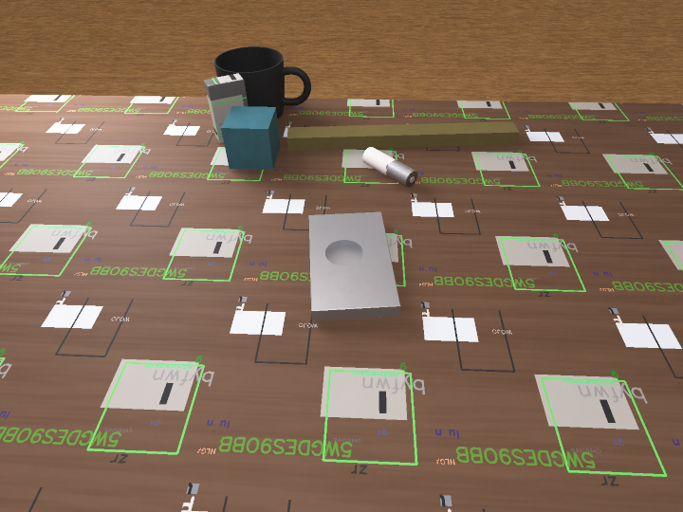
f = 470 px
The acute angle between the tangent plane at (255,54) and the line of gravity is 1 degree.
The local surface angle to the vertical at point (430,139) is 1 degree.
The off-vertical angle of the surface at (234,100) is 0 degrees.
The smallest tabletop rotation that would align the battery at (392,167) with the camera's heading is 41 degrees.
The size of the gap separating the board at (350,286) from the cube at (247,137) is 11 centimeters.
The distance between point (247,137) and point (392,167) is 17 centimeters.
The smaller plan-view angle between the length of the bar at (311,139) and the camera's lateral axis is 2 degrees.
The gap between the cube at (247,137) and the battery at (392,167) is 11 centimeters.
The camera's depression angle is 44 degrees.
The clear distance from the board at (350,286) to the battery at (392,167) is 6 centimeters.
